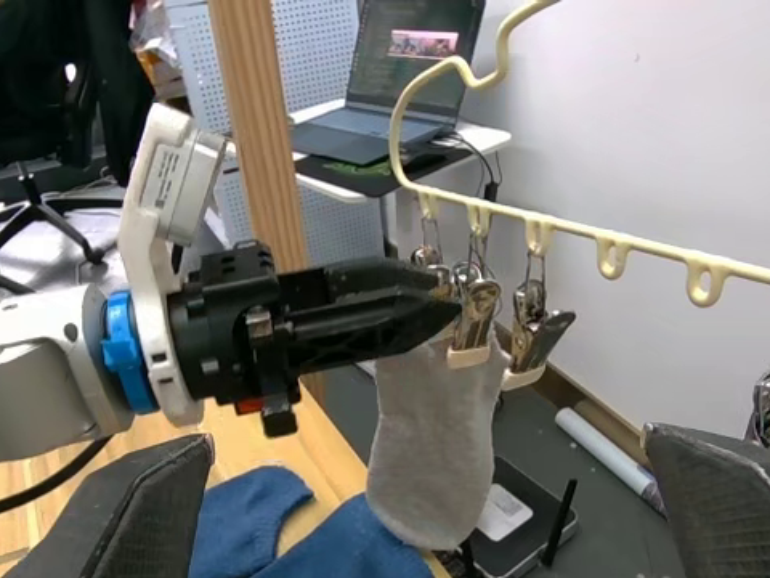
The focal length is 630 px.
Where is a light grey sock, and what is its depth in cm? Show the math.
Location: (432, 456)
Opposite edges: (375, 435), (491, 443)
Apparent size = √((491 - 375)² + (443 - 435)²) = 116 px
Physical size ≈ 6.8 cm
Depth = focal length × physical size / apparent size = 630 × 6.8 / 116 = 36.9 cm
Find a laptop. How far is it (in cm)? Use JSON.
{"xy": [406, 36], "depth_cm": 129.1}
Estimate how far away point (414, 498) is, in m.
0.405
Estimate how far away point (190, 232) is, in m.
0.224
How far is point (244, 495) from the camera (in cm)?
45.1
